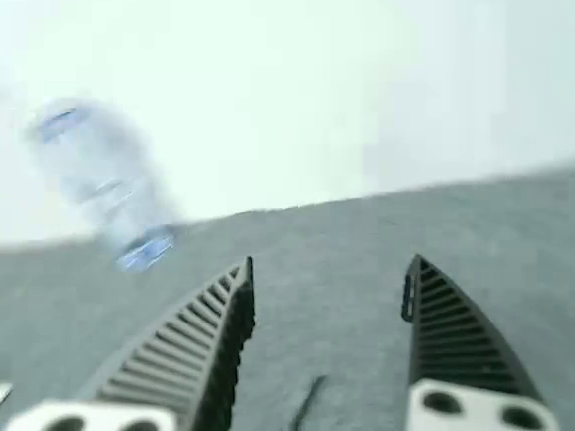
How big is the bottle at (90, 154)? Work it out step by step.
True span ≈ 21.3 cm
Opposite edges: (48, 105), (169, 247)
Span in the image = sqrt((169 - 48)^2 + (247 - 105)^2) = 187 px
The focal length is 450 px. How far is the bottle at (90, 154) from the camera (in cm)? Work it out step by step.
Depth = focal length * true span / span in the image = 450 * 21.3 / 187 = 51.3 cm
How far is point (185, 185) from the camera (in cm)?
56.6
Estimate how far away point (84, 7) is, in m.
0.435
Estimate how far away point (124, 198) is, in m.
0.520
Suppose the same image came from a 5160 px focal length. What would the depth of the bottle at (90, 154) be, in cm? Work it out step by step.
Depth = focal length * true span / span in the image = 5160 * 21.3 / 187 = 587.7 cm
